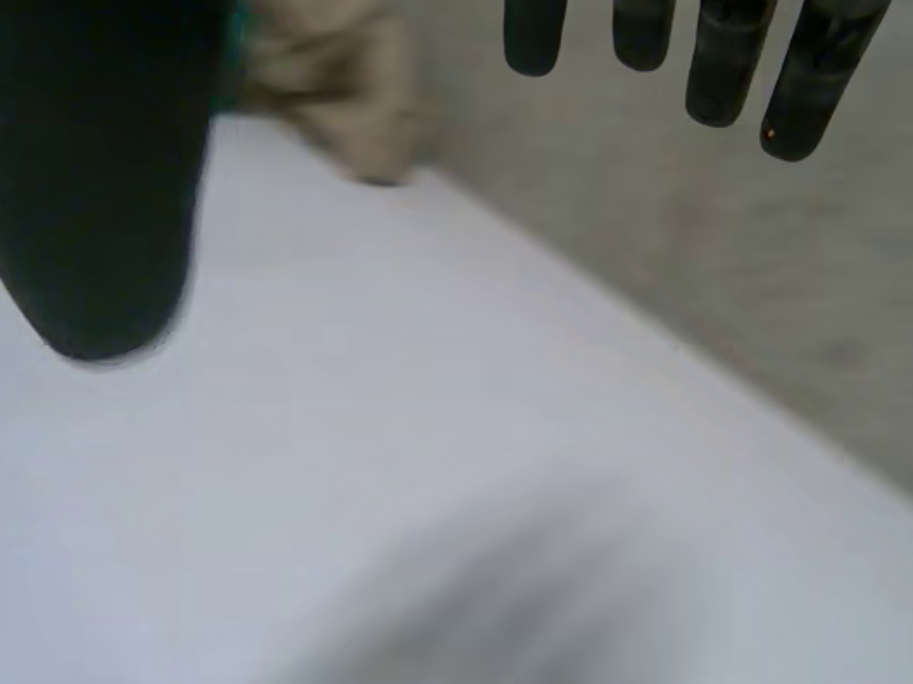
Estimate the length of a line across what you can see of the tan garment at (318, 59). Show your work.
Actual span ≈ 16.9 cm
Endpoints: (239, 59), (411, 59)
Apparent span = 411 − 239 = 172 px
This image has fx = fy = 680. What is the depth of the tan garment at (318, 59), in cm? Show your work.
Distance = focal length × actual span ÷ apparent span = 680 × 16.9 ÷ 172 = 66.8 cm
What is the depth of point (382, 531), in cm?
28.2
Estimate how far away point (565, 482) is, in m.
0.366
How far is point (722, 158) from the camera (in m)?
0.622
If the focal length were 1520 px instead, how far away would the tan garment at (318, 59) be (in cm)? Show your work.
Distance = focal length × actual span ÷ apparent span = 1520 × 16.9 ÷ 172 = 149.3 cm
